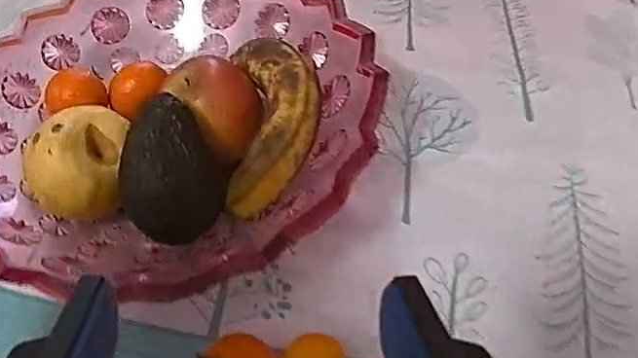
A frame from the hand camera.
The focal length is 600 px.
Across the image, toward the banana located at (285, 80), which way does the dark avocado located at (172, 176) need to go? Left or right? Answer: Right.
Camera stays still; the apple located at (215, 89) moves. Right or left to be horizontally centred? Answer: Right.
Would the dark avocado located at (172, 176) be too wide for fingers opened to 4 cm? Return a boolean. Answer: True
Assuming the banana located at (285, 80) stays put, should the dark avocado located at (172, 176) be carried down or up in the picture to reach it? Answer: Up.
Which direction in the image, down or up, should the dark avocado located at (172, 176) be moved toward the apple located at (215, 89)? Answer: Up.
